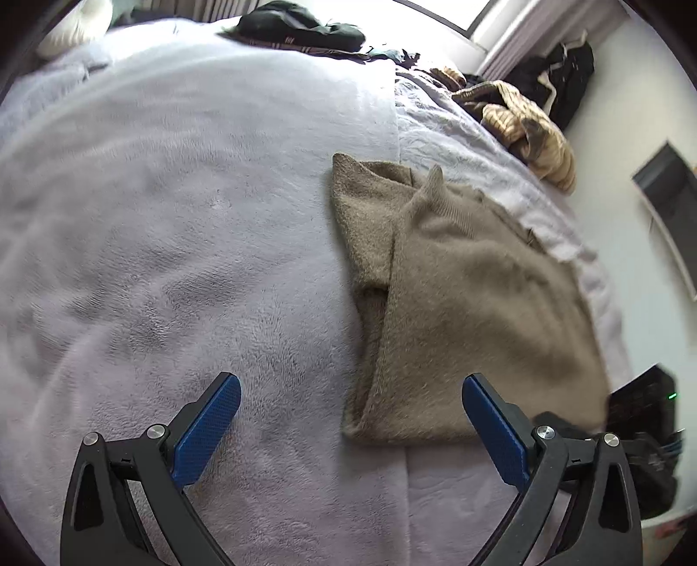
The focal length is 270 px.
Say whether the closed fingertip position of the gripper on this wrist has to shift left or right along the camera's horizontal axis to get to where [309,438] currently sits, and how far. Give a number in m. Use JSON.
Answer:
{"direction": "left", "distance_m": 0.021}

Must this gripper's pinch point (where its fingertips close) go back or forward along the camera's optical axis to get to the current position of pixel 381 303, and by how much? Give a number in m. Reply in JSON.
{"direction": "forward", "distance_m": 0.039}

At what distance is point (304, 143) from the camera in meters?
0.240

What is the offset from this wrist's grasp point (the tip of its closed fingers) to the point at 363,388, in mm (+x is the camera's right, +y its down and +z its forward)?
(8, 19, 19)

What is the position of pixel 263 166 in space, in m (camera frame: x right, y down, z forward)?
(-0.074, -0.111, 0.202)

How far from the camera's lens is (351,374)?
15.3 cm

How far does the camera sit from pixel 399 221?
0.214 metres

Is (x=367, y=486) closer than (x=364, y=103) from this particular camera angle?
Yes

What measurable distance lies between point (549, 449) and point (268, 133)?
0.989 feet

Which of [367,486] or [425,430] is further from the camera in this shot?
[425,430]

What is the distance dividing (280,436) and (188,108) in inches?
11.92

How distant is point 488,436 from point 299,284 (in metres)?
0.133

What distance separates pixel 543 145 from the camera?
47.8 cm

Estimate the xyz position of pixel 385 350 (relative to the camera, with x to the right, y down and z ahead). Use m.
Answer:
(0.020, 0.031, 0.150)

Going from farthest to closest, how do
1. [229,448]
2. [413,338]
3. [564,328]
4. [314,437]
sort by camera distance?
[564,328] → [413,338] → [314,437] → [229,448]

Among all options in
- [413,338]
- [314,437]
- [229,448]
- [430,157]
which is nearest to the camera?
[229,448]

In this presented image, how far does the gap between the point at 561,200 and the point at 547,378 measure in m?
0.696

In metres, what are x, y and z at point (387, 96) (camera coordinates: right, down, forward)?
(0.071, -0.379, 0.403)

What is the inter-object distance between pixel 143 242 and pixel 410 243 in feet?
0.627

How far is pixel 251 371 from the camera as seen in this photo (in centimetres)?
12.8

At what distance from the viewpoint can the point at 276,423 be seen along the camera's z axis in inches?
4.80

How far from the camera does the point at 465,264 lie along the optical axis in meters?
0.215

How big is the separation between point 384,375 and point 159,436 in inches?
4.59

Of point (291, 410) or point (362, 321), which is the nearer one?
point (291, 410)

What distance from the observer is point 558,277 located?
1.059ft

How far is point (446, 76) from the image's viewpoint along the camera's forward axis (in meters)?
0.636

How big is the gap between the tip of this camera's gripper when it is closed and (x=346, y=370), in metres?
0.024
